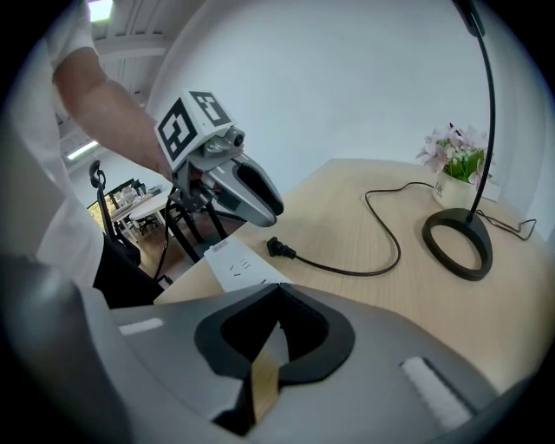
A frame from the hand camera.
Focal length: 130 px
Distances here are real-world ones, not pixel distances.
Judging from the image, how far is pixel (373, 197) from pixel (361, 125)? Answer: Straight line: 56.7 cm.
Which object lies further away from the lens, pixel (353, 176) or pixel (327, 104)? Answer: The farther one is pixel (327, 104).
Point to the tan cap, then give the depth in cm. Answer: I can't spot any tan cap.
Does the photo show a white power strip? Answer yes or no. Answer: Yes
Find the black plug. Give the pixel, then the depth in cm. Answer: (276, 249), 18.7 cm
